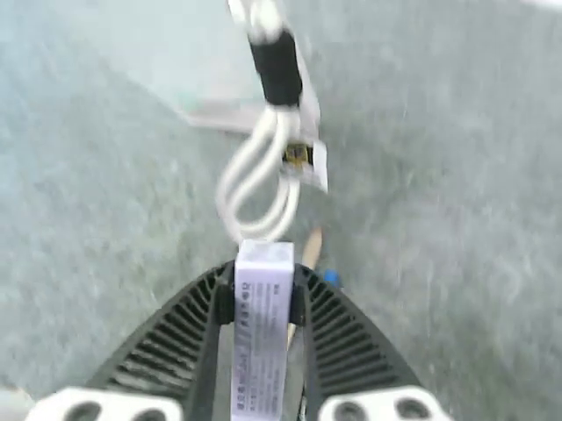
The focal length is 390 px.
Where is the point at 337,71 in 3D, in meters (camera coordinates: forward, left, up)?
(0.376, -0.046, 0.133)

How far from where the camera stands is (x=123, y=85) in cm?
40.7

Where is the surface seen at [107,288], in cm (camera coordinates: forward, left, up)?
(29.7, 13.6, -5.8)

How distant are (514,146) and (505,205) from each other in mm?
58

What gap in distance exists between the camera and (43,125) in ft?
1.32

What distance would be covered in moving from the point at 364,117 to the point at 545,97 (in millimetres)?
148

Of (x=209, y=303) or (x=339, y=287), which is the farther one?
(x=339, y=287)

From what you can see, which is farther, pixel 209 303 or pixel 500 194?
pixel 500 194

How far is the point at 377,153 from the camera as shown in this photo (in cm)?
32.2

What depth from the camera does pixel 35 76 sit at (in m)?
0.44

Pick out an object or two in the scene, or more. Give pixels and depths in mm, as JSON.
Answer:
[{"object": "small white block", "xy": [262, 343], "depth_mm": 124}]

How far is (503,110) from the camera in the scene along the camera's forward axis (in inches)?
12.90

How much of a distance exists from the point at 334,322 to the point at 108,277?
250mm

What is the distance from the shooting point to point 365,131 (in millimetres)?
336

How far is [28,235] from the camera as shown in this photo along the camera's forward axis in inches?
13.33

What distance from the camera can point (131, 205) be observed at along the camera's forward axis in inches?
13.27

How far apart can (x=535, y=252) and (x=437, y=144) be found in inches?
4.22

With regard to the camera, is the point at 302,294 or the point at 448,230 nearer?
the point at 302,294
